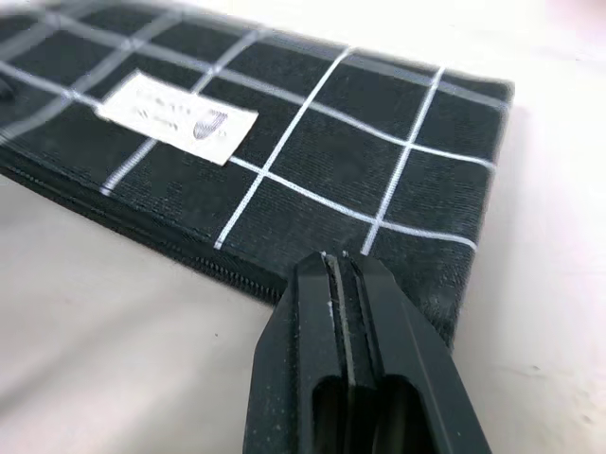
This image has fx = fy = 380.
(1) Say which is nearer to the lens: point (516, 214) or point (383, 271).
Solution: Looks like point (383, 271).
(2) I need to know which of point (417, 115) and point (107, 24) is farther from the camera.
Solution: Point (107, 24), I'd say.
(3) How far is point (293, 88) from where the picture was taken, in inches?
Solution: 5.5 inches, roughly.
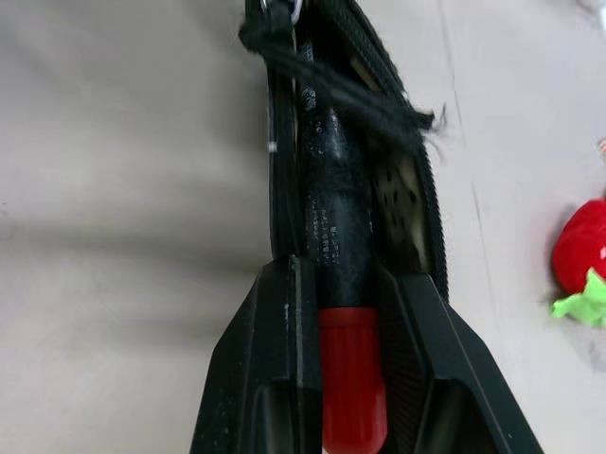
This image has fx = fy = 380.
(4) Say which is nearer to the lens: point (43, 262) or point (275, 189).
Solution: Looks like point (275, 189).
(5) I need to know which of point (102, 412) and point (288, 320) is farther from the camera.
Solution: Point (102, 412), I'd say.
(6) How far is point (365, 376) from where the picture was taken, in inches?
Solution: 3.1 inches, roughly.
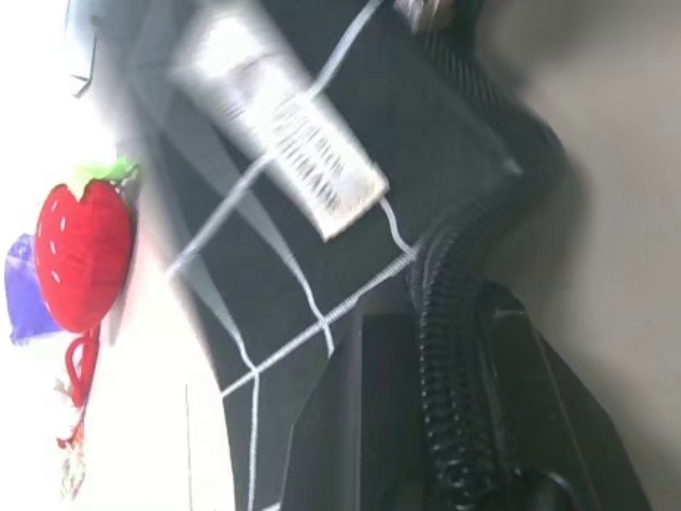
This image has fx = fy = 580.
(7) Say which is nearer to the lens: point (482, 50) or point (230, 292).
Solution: Looks like point (482, 50).
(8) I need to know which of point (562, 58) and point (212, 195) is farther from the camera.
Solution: Point (212, 195), I'd say.
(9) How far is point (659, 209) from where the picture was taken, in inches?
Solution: 3.4 inches, roughly.
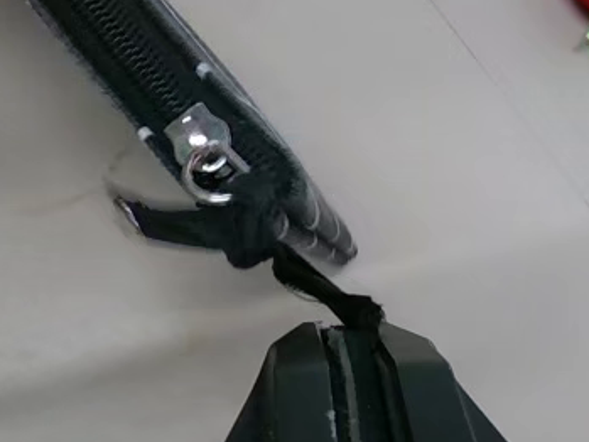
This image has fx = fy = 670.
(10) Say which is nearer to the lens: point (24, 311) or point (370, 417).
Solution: Looks like point (370, 417).
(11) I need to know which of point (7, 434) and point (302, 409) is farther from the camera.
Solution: Point (7, 434), I'd say.
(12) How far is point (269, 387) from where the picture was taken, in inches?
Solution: 2.8 inches, roughly.
